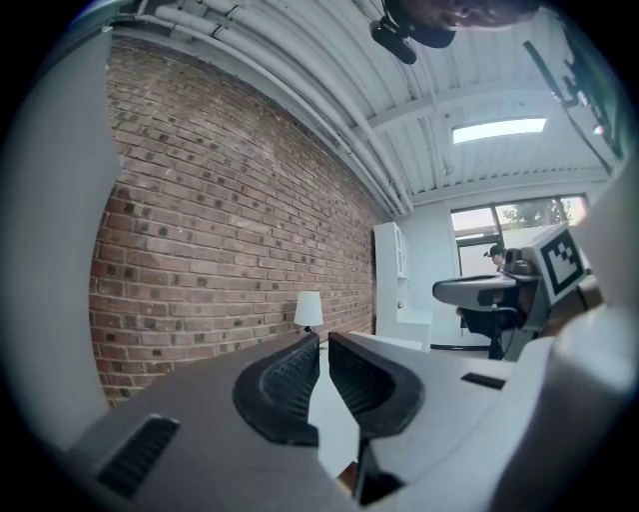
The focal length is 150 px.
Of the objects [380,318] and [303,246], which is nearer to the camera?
[303,246]

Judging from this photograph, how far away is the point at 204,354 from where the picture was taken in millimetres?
464

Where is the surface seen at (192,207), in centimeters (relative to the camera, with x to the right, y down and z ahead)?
(-53.0, -20.3, 49.9)

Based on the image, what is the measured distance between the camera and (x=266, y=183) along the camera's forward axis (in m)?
0.784

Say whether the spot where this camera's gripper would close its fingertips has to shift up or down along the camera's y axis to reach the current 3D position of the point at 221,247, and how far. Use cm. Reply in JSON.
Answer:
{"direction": "up", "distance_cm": 9.2}

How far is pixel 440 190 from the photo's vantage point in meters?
2.200

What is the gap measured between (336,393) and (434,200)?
3144 mm

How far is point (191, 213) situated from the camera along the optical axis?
0.496 meters

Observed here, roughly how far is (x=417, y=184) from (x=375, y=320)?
2.376 m

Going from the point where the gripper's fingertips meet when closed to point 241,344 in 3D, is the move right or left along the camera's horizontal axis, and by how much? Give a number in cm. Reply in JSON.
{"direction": "left", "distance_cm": 37.2}

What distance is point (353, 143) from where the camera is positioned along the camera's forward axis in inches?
49.28

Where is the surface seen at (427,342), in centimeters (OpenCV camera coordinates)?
(109.9, 88.0, 122.1)

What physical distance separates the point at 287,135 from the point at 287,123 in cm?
13.9

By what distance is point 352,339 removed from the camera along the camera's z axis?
0.296 feet

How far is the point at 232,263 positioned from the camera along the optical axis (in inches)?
24.37

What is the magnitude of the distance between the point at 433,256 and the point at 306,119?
2700mm

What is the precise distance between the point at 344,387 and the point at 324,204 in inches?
47.90

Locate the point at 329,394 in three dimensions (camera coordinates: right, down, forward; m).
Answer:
(0.037, 0.510, 0.440)

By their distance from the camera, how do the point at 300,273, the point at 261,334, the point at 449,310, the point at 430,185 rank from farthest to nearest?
the point at 430,185 → the point at 449,310 → the point at 300,273 → the point at 261,334

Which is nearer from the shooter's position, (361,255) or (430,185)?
(361,255)

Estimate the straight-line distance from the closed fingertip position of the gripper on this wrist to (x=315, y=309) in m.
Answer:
0.679

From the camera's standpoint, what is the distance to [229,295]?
0.593 meters

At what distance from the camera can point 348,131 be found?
44.16 inches

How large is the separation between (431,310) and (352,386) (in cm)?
288.3

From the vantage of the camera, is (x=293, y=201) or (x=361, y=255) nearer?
(x=293, y=201)

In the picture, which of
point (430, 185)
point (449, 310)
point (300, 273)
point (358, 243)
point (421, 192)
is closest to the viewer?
point (300, 273)

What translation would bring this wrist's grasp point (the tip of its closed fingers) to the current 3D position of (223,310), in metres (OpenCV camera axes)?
(-0.424, 0.179, 0.453)
